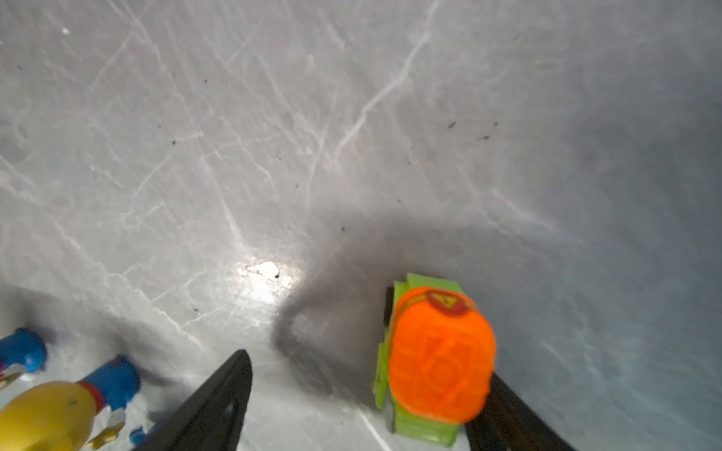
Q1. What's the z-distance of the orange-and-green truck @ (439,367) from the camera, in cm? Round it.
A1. 6 centimeters

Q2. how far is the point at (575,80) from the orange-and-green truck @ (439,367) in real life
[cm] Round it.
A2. 9 centimeters

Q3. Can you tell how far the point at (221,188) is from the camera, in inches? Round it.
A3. 4 inches

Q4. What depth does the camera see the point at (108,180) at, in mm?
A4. 113 millimeters

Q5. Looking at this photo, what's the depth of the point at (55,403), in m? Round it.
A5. 0.10 meters

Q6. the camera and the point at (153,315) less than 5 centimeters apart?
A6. no

